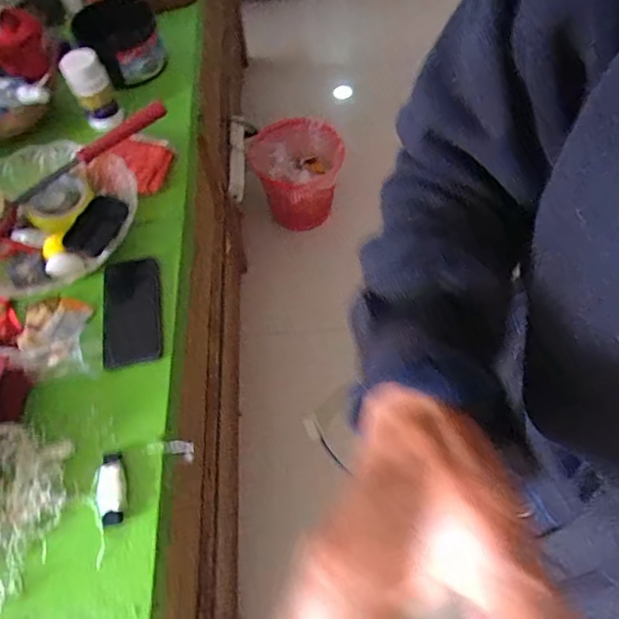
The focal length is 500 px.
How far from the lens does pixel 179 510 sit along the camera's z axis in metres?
0.87

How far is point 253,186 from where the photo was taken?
139.7 centimetres

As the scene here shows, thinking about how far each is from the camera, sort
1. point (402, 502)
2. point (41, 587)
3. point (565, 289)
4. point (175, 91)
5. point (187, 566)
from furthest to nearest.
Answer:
point (175, 91) → point (187, 566) → point (41, 587) → point (565, 289) → point (402, 502)

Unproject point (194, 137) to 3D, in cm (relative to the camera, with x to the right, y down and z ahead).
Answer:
(-23.7, -35.4, 103.6)

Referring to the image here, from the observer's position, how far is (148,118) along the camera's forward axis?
821mm

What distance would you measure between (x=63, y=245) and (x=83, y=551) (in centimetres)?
39.4

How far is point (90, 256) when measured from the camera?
0.70 meters

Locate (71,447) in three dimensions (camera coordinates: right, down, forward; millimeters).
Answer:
(-291, 169, 618)

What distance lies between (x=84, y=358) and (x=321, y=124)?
3.732 feet

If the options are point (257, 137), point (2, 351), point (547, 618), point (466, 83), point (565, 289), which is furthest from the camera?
point (257, 137)

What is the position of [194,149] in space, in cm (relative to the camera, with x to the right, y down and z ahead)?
(-24.3, -33.8, 106.5)

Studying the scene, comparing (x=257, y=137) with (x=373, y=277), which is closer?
(x=373, y=277)

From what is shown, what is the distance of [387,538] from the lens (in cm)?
14.9

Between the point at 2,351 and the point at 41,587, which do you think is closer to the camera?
the point at 41,587

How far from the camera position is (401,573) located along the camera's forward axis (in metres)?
0.14

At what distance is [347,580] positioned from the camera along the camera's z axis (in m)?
0.14

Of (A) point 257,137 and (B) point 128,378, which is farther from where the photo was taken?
(A) point 257,137

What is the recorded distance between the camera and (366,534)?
0.496 feet

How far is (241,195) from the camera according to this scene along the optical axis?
1.37m

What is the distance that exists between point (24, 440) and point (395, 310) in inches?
21.46

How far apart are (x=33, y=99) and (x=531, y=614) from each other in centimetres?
97.4

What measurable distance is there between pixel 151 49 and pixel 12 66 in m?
0.26

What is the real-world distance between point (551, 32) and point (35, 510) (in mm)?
648
